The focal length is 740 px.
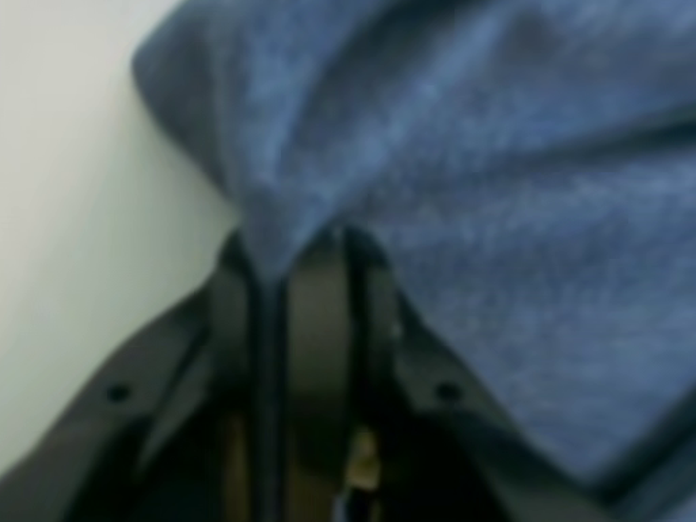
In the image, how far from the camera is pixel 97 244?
4.98 inches

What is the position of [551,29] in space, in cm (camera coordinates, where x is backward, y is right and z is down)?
(-11.9, 3.1, -3.5)

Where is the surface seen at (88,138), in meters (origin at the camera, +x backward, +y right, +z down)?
(-0.123, -0.044, -0.020)

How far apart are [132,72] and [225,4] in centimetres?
2.6

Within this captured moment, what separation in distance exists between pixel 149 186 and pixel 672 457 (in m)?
0.119

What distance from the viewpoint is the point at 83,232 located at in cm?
12.5

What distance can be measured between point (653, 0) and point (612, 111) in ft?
0.059

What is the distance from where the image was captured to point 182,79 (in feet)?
0.356

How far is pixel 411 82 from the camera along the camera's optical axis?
0.114 metres

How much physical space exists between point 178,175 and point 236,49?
0.105ft

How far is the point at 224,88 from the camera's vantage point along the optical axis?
104 millimetres

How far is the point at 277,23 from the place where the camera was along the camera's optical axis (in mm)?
105

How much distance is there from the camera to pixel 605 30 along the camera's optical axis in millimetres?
120

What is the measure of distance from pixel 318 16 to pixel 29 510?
3.00 inches

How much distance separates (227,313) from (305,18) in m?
0.044

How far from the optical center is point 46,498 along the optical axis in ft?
0.217

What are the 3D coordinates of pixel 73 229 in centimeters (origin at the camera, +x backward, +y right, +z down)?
(-12.5, -4.7, -0.5)

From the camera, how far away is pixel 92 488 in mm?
69
